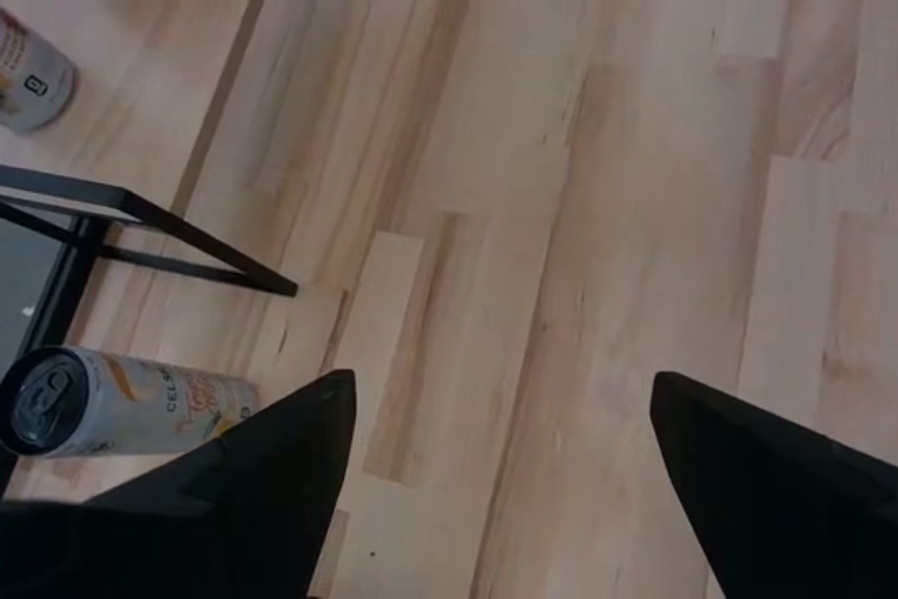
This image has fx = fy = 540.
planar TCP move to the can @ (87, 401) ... 194 millimeters to the left / 79 millimeters down
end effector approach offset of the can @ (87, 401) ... 133 millimeters
